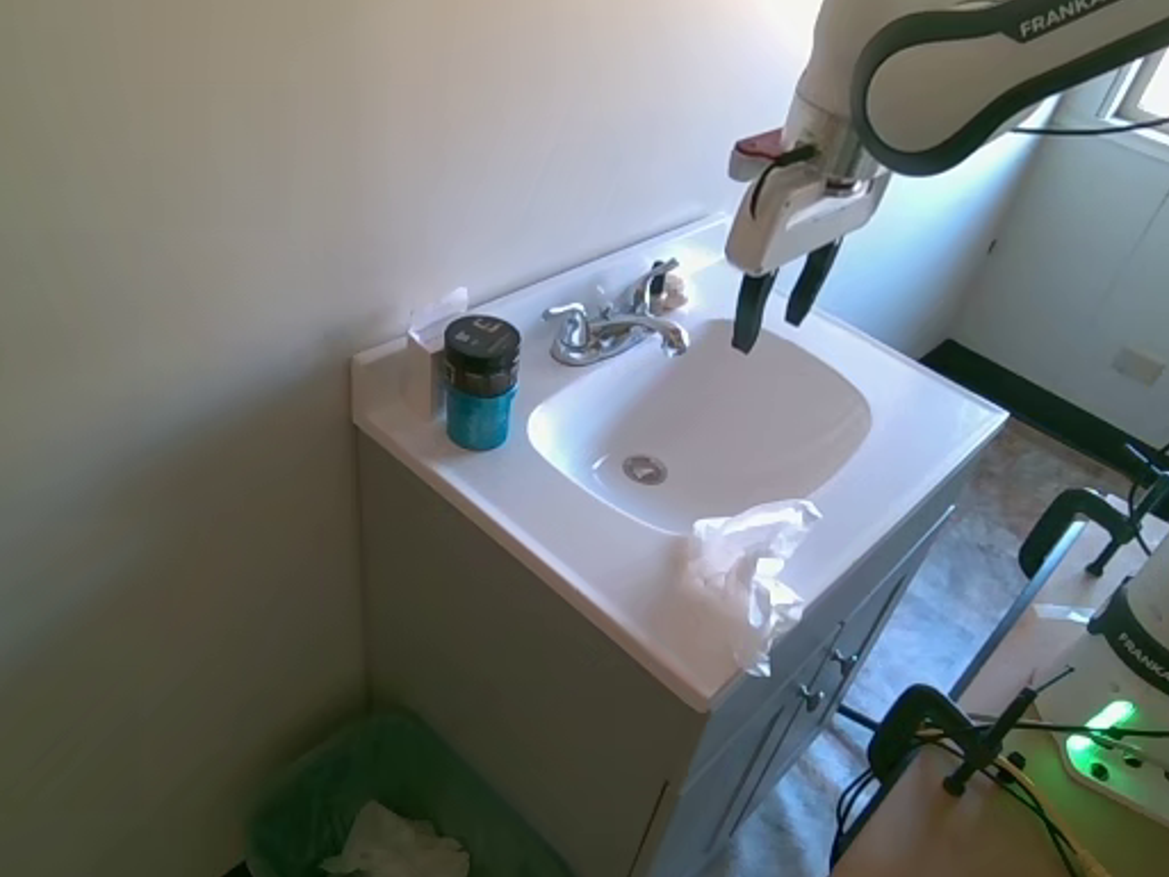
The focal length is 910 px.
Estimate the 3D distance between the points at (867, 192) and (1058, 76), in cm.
27.7
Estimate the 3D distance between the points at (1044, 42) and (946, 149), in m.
0.076
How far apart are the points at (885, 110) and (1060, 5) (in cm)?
10.7
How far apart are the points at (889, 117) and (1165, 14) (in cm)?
15.1
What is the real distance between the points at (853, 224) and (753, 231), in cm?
15.5
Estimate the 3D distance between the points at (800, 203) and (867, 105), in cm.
13.2
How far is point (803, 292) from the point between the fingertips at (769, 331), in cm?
5.0
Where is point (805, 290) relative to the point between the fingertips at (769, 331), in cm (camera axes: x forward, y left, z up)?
0.0, -3.5, 3.9
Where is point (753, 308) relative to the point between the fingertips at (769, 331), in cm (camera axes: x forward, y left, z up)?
-6.7, 2.8, 0.9
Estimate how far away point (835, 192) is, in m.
0.740
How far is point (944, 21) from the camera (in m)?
0.554
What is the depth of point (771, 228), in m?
0.710
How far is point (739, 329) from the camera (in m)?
0.825
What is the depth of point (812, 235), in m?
0.770
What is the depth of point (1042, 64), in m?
0.534
